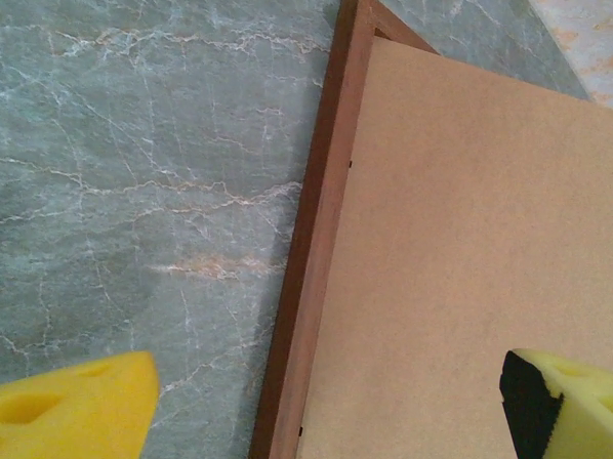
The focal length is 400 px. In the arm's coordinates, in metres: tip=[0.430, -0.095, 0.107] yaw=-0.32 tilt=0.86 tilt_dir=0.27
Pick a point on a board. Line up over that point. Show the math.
Board: pixel (482, 232)
Going straight down, the gripper lands at: (171, 308)
Error right in the image ≈ 0.155 m
Error up in the image ≈ 0.026 m
Image right, in the arm's axes = (cos(yaw), sin(yaw)) = (cos(-0.32), sin(-0.32)) = (0.949, -0.315)
Image up, in the arm's axes = (-sin(yaw), cos(yaw)) = (0.315, 0.949)
Move = error right × image right + error up × image up = 0.155 × (0.949, -0.315) + 0.026 × (0.315, 0.949) = (0.155, -0.024) m
Goal = tip + move = (0.430, -0.095) + (0.155, -0.024) = (0.585, -0.119) m
Length of the move = √(0.155² + (-0.024)²) = 0.157 m
Already lined up (within 0.02 m)? 0.157 ≥ 0.02, so no
